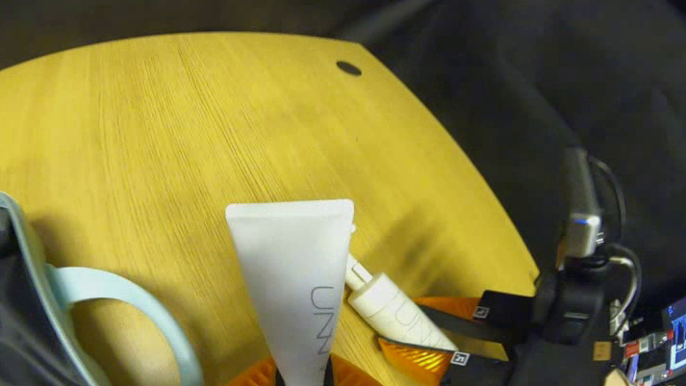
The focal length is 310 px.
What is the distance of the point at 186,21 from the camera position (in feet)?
1.36

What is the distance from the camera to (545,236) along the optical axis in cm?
71.5

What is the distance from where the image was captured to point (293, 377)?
8.9cm

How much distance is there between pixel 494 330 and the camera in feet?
0.67

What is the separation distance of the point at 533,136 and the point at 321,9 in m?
0.64

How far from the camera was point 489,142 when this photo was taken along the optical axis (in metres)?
0.77

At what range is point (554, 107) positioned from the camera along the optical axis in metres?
0.66

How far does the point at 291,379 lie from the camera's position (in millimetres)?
90

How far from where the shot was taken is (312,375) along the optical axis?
0.298 ft

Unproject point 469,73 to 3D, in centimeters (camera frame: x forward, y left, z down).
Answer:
(63.6, -29.9, -32.6)

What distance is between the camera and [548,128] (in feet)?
2.36

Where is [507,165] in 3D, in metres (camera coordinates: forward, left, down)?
(0.764, -0.454, -0.101)

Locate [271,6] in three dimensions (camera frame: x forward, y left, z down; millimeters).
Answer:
(477, 119, -413)
